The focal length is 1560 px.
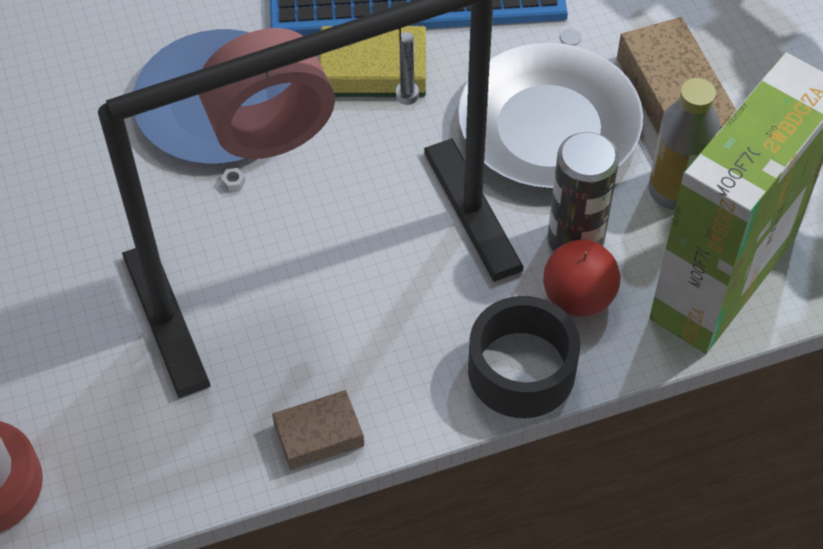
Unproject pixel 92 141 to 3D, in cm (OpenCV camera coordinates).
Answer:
(-31.0, -12.8, 151.7)

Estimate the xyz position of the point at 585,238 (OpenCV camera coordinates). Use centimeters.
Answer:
(15.6, -3.2, 140.2)

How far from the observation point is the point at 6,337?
1.40m

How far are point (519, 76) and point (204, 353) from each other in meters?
0.42

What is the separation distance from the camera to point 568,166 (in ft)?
4.37

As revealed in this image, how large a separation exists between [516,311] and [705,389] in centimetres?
97.5

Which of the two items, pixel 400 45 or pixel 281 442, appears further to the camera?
pixel 281 442

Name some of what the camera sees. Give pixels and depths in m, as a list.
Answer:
- box (318, 430): 1.324 m
- can (582, 190): 1.339 m

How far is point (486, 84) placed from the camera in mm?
1303

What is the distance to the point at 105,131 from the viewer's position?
116.1 cm

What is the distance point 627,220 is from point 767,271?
0.450 ft

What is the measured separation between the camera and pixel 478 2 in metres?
1.21

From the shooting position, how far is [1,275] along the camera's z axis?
1435 millimetres

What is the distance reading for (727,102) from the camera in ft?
4.88

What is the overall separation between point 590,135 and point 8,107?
58.5 centimetres

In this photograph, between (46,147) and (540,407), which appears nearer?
(540,407)

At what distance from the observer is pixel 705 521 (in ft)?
7.09

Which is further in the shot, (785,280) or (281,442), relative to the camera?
(785,280)
